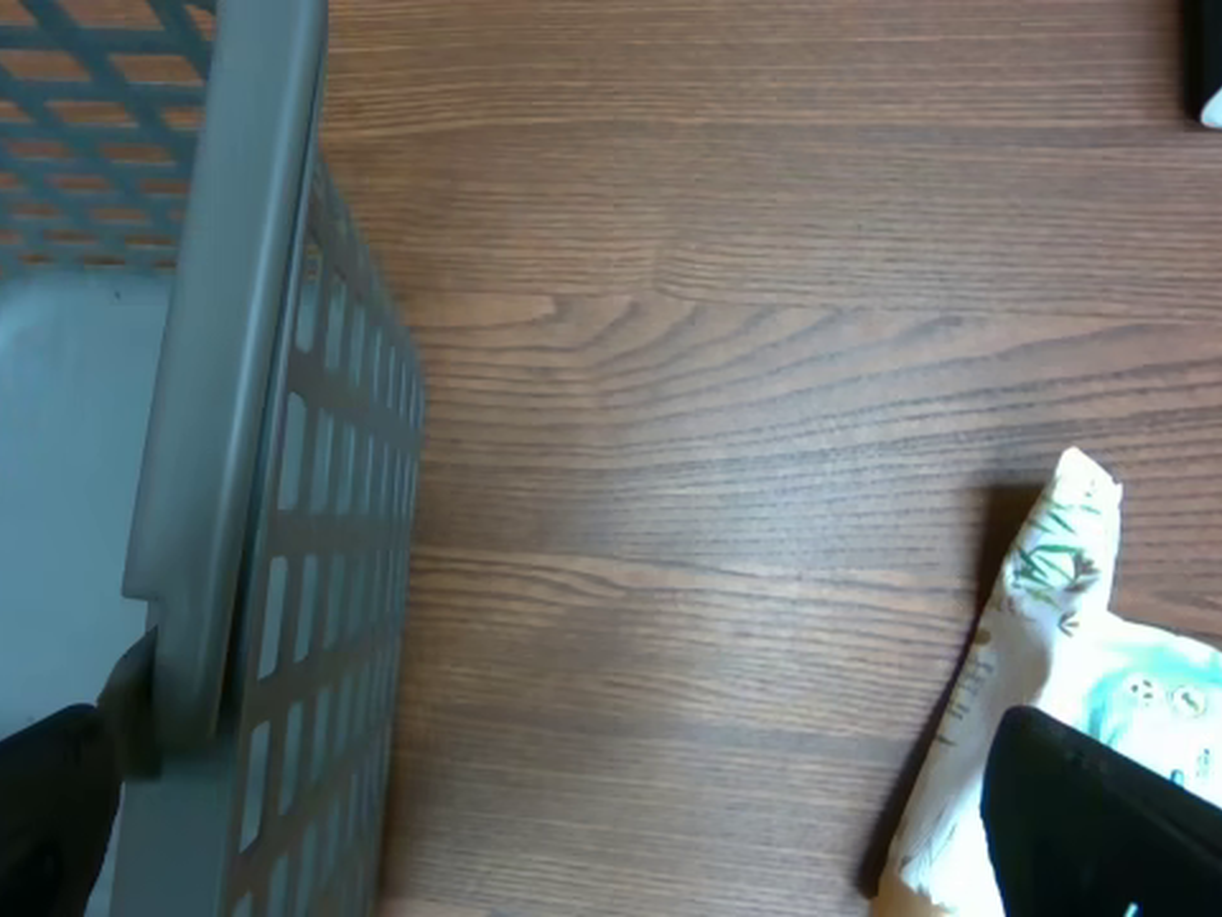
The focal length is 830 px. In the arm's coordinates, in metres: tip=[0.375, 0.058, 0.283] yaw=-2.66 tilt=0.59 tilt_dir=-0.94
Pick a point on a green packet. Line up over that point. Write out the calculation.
Green packet: at (1197, 711)
Where the gripper would land: (592, 613)
Offset right in the picture ≈ 0.235 m
Offset up in the picture ≈ -0.032 m
Picture right, in the arm's axes = (cos(yaw), sin(yaw)) = (cos(-2.66), sin(-2.66)) = (-0.886, -0.463)
Picture up, in the arm's axes = (-sin(yaw), cos(yaw)) = (0.463, -0.886)
Move = offset right * picture right + offset up * picture up = 0.235 * (-0.886, -0.463) + (-0.032) * (0.463, -0.886) = (-0.223, -0.080) m
Target = tip + move = (0.375, 0.058) + (-0.223, -0.080) = (0.152, -0.022) m
Length of the move = sqrt((-0.223)^2 + (-0.080)^2) = 0.237 m
Already lined up (within 0.02 m)? 0.237 >= 0.02, so no
